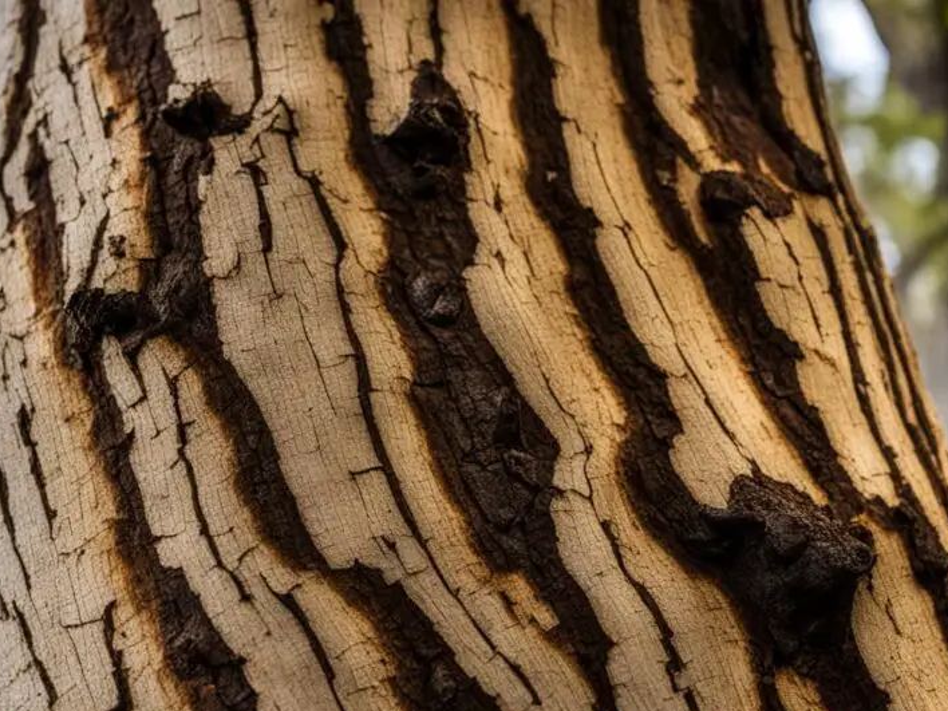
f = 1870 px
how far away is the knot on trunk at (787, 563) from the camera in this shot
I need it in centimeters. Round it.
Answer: approximately 80 cm
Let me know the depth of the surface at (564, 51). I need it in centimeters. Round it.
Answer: approximately 82 cm
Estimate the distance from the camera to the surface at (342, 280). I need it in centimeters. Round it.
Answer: approximately 81 cm
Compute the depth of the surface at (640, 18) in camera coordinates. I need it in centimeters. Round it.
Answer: approximately 83 cm
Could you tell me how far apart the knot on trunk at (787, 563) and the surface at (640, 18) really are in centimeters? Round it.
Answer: approximately 25 cm
